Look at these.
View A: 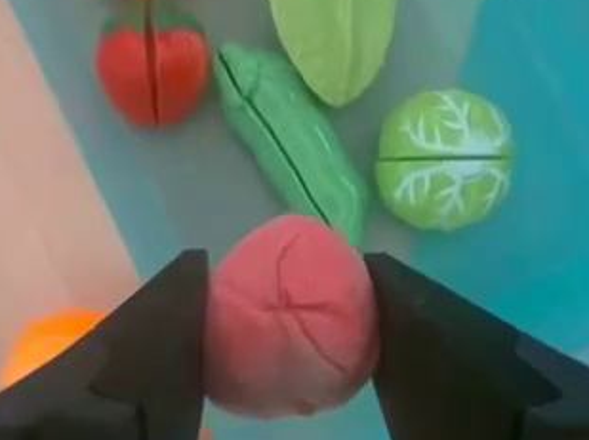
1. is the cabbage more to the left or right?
right
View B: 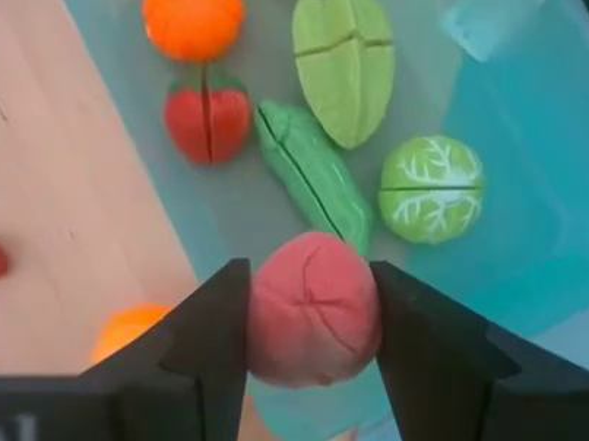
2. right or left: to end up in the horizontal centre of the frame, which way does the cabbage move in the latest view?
left
